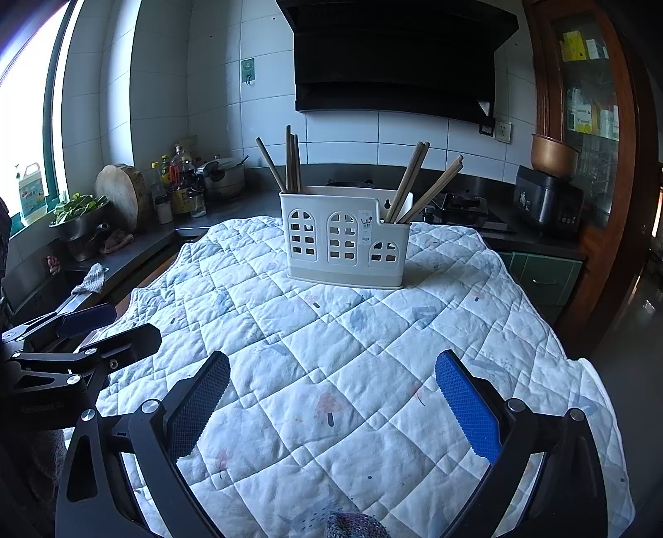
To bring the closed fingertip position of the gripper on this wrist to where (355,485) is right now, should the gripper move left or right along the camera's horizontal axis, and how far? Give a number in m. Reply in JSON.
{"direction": "right", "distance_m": 0.019}

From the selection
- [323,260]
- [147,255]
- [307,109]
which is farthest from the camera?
[307,109]

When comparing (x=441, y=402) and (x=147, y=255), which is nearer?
(x=441, y=402)

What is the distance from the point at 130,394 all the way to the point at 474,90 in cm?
140.1

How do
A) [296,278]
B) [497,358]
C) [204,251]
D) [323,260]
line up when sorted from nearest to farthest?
[497,358]
[323,260]
[296,278]
[204,251]

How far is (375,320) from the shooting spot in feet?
1.096

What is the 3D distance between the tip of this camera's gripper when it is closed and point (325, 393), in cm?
13.2

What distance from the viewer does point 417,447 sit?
0.594 ft

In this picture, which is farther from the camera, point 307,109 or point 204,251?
point 307,109

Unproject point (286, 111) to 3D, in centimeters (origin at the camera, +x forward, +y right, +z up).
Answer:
(98.2, -20.2, 79.5)

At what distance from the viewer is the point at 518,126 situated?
0.828 meters

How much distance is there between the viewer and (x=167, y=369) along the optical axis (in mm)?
254

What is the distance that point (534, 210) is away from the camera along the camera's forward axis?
27.48 inches

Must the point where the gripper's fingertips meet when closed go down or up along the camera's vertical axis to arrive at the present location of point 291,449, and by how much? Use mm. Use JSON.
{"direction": "down", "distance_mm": 110}

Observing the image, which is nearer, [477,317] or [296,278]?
[477,317]

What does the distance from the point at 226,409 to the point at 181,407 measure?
7.21 inches

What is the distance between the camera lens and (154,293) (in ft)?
1.249

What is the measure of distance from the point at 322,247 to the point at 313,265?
0.117 ft

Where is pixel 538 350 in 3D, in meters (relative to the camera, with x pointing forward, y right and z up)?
(0.254, 0.286, -0.095)

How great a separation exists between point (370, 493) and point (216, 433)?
0.148 metres

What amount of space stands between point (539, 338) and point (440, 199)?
2.385ft

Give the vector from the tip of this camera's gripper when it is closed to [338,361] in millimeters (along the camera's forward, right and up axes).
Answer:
(146, 8, -52)

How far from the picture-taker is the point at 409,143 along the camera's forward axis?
1.005 meters

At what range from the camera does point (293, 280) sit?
0.420m

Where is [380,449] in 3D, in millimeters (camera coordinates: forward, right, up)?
(183, 43, -145)

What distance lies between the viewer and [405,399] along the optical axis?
0.751 ft

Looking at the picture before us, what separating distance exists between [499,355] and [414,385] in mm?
126
